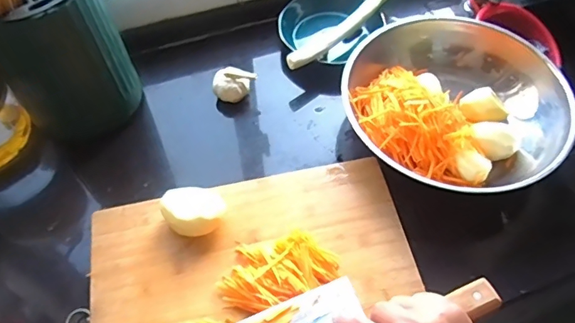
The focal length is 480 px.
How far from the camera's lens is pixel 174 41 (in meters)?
0.801

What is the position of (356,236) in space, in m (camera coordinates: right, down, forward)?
(0.086, 0.094, 0.586)

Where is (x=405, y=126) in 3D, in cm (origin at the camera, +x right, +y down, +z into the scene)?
(15.3, -4.6, 61.1)

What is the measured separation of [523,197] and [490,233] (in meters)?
0.065

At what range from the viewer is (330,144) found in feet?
2.255

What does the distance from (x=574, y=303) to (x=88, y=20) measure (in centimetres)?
139.5

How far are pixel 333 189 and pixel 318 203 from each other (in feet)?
0.090

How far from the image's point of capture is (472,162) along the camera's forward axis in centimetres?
61.4

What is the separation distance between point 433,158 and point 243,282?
0.951 feet

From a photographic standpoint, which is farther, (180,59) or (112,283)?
(180,59)

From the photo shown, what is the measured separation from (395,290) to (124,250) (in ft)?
1.064

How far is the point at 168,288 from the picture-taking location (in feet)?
1.809

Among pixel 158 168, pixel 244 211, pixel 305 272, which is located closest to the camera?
pixel 305 272

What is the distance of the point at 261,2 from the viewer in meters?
0.817

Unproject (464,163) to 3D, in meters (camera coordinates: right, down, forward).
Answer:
(0.233, 0.003, 0.614)

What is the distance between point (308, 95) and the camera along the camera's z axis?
786mm

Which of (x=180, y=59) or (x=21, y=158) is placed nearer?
(x=21, y=158)

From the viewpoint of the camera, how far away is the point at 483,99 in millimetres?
666

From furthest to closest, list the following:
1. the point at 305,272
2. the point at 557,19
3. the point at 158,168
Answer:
the point at 557,19 → the point at 158,168 → the point at 305,272

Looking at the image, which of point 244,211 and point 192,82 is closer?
point 244,211

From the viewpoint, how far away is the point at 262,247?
1.849 ft

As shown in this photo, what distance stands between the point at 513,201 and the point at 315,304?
0.323m

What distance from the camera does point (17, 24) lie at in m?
0.554
